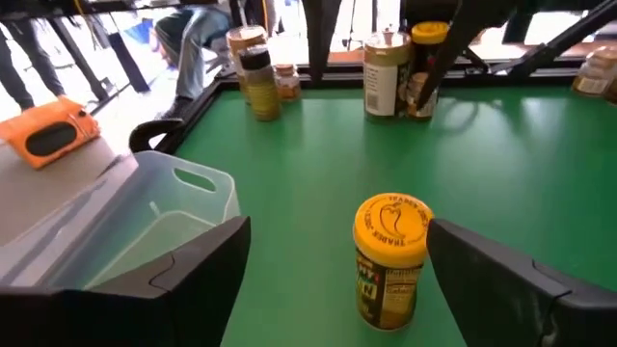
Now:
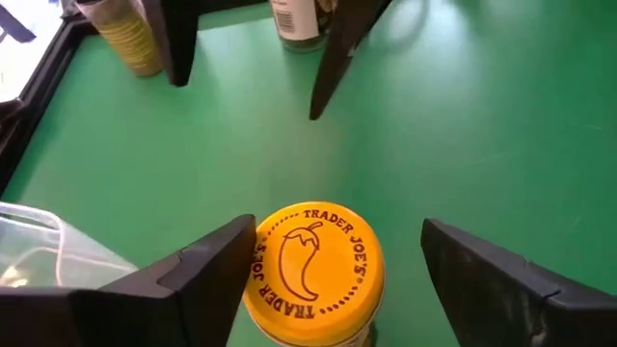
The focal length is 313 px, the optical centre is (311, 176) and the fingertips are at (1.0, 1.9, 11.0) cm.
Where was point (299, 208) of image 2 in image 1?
[386, 195]
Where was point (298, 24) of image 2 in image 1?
[381, 105]
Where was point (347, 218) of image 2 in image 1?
[414, 201]
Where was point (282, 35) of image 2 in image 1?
[368, 110]
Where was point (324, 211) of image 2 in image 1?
[400, 197]
